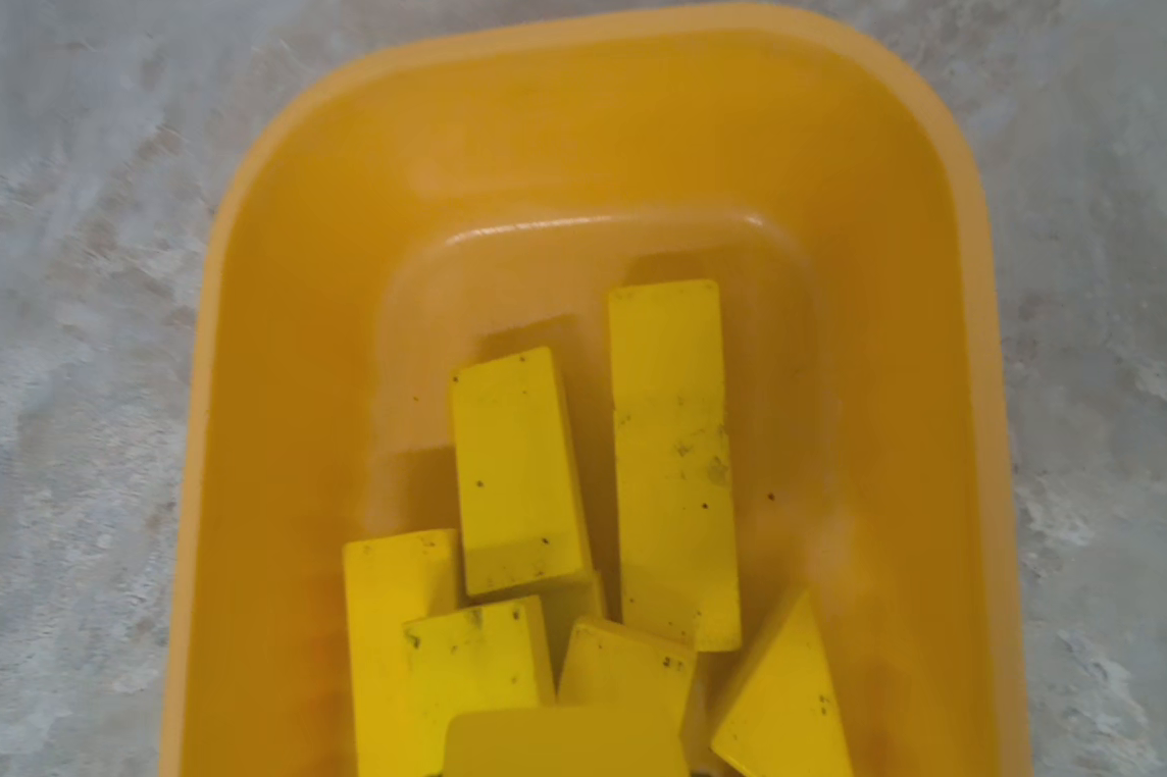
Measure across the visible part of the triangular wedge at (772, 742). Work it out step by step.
Physical size ≈ 2.8 cm
Edges: (718, 755), (842, 727)
Apparent size = √((842 − 718)² + (755 − 727)²) = 127 px
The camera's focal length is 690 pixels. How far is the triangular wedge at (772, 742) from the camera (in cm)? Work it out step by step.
Depth = focal length × physical size ÷ apparent size = 690 × 2.8 ÷ 127 = 15.2 cm
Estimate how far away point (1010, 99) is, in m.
0.192
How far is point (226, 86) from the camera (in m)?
0.252
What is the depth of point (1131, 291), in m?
0.179
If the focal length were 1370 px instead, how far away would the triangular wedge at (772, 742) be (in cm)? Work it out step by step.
Depth = focal length × physical size ÷ apparent size = 1370 × 2.8 ÷ 127 = 30.2 cm
